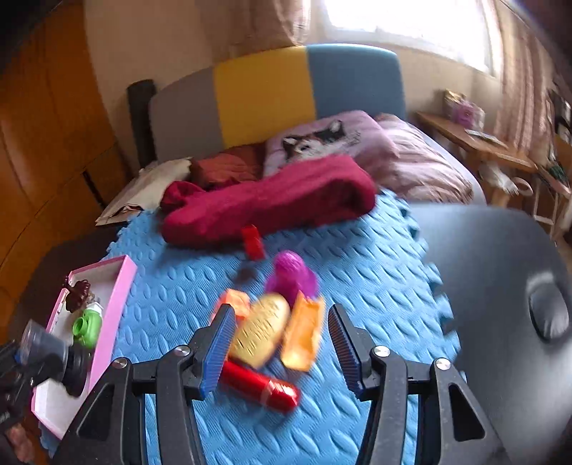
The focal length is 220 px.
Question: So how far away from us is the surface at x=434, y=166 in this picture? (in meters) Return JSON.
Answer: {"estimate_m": 0.378}

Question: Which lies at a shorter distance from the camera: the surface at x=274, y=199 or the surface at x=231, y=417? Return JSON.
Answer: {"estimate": "surface at x=231, y=417"}

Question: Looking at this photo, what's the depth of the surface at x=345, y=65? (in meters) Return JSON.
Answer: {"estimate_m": 0.574}

